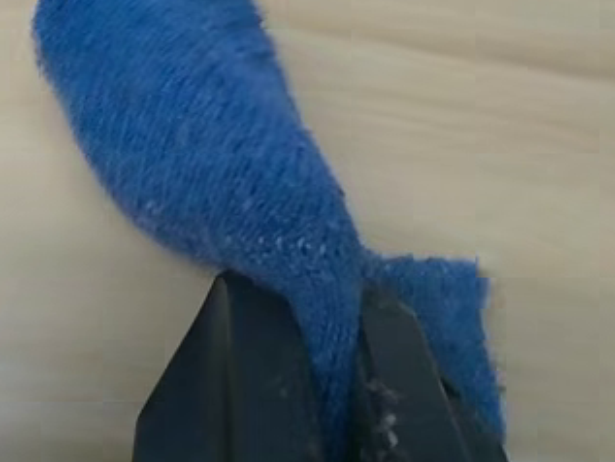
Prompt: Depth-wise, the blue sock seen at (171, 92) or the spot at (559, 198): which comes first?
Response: blue sock seen at (171, 92)

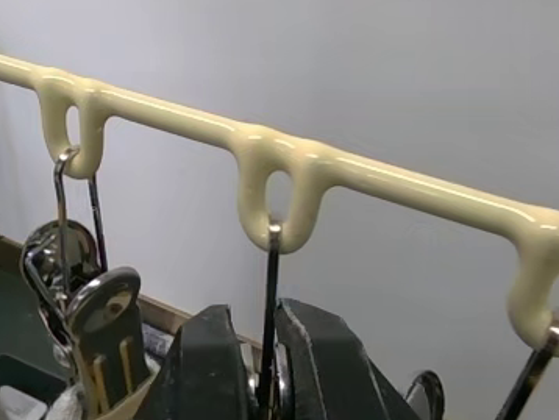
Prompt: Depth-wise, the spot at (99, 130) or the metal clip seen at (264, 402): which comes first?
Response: metal clip seen at (264, 402)

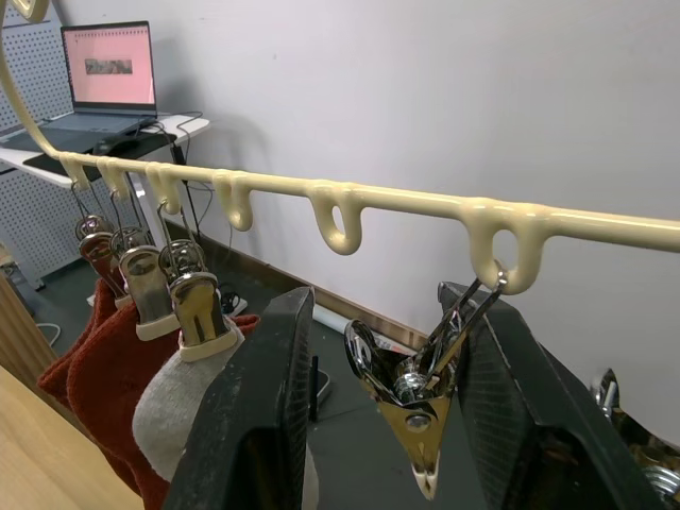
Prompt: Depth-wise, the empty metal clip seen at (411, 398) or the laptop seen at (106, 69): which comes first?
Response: empty metal clip

